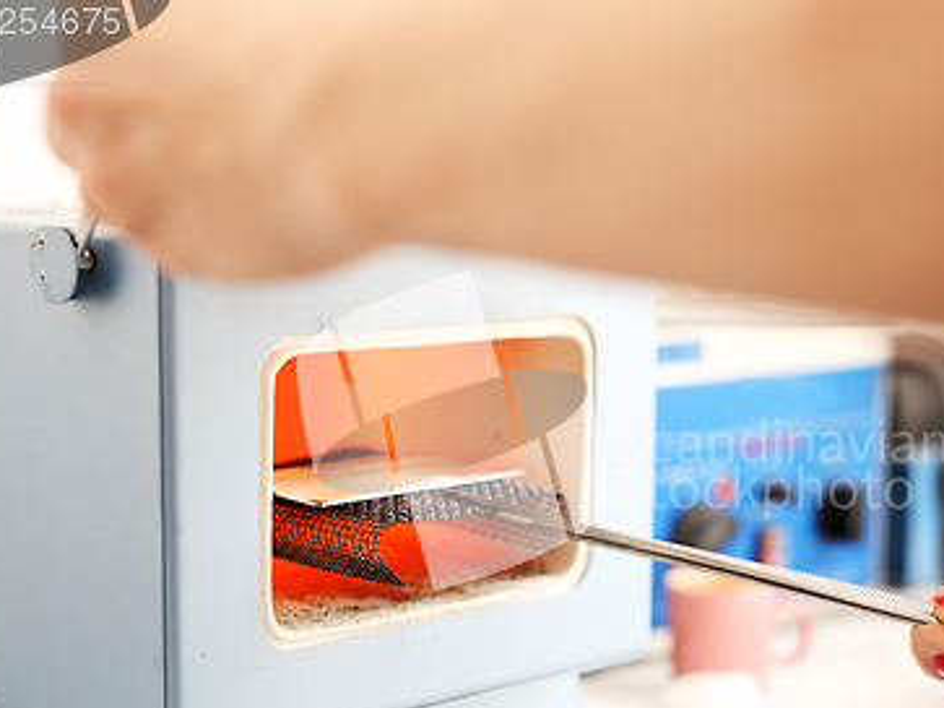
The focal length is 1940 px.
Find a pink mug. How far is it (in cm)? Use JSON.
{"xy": [729, 623], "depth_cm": 152.4}
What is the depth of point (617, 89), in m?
0.774
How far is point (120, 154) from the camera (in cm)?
93.3
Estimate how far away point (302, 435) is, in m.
1.180
